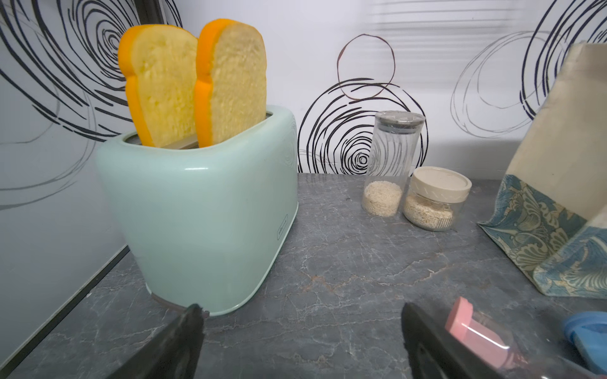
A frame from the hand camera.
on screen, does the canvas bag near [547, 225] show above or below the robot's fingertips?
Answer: above
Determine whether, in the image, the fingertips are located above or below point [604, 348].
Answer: above
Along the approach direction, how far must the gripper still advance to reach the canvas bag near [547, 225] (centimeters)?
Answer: 14.8 cm
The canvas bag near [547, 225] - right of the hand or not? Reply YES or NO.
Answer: YES
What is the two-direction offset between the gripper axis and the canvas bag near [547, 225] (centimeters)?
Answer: right 29.7 cm / down 6.2 cm
